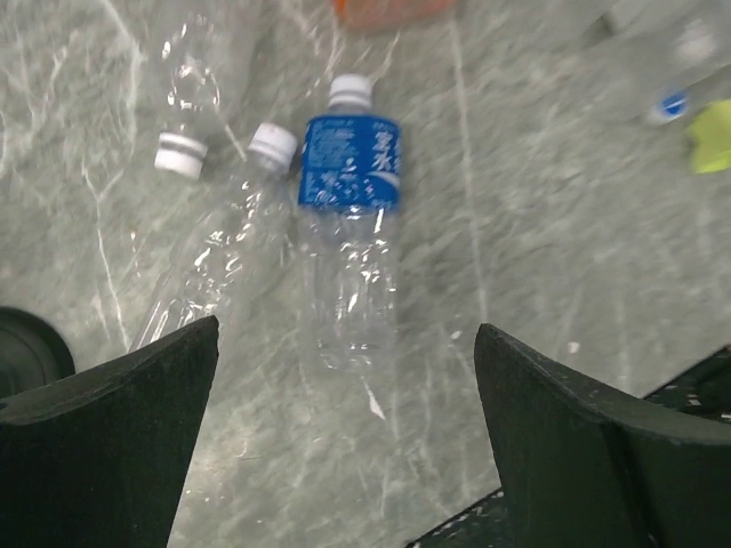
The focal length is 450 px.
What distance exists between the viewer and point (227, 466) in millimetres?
344

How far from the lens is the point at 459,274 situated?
36.8cm

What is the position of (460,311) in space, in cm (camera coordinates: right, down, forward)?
(8.0, 2.8, 36.8)

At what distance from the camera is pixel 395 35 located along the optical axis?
359 millimetres

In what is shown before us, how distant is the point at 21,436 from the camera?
64 mm

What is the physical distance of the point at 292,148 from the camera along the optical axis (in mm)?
313

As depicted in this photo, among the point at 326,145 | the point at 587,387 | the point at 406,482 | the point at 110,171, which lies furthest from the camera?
the point at 406,482

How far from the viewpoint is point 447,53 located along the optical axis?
1.199 feet

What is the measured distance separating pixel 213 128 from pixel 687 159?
0.409 m

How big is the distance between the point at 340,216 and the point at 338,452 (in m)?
0.188

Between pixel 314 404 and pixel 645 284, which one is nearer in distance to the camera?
pixel 314 404

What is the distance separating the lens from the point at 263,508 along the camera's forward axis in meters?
0.348

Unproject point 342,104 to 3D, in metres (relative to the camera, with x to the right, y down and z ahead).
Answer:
(-0.015, -0.121, 0.312)

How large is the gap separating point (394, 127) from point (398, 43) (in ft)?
0.310

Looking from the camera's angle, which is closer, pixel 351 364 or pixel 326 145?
pixel 326 145

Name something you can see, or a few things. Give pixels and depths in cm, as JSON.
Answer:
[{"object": "blue-label bottle", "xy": [348, 228], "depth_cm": 35.5}]

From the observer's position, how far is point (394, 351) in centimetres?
36.1

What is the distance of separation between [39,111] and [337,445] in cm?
33.7
